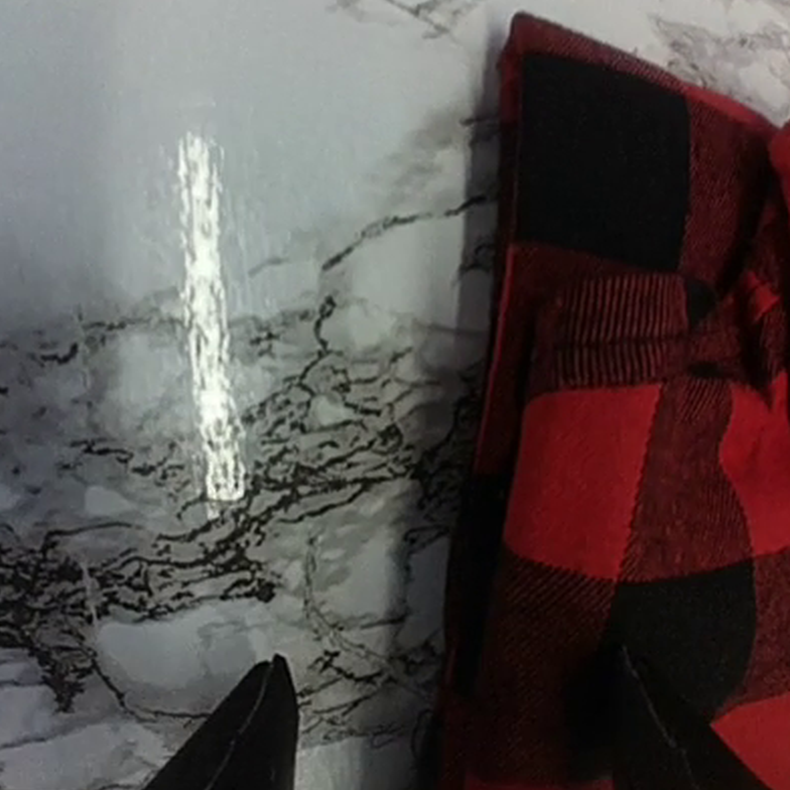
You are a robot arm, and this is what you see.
**Sideways move to line up with the cloth at 726,579, please.**
right by 2.0 in

**How much does the wrist need to advance for the fingertips to be even with the cloth at 726,579?**
0.8 in

